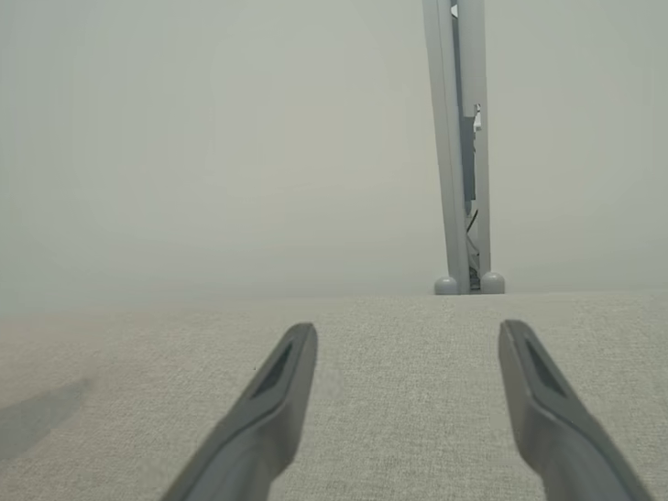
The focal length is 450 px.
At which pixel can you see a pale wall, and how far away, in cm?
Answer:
(182, 114), 74.4 centimeters
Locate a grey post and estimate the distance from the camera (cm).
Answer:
(444, 114), 64.0 centimeters
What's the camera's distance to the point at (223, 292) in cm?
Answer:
86.1
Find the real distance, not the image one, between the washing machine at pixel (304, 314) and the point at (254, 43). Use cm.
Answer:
No washing machine visible
